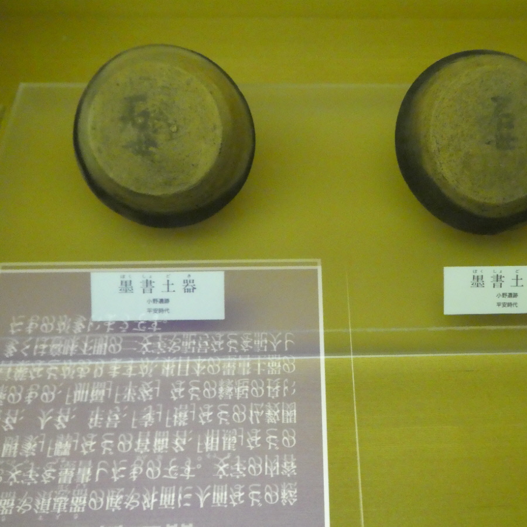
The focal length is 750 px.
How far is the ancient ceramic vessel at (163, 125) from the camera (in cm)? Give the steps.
Endpoints: (73, 136), (254, 136)
True span ~ 13.1 cm
Span in the image = 254 - 73 = 181 px
Depth = focal length * true span / span in the image = 750 * 13.1 / 181 = 54.3 cm
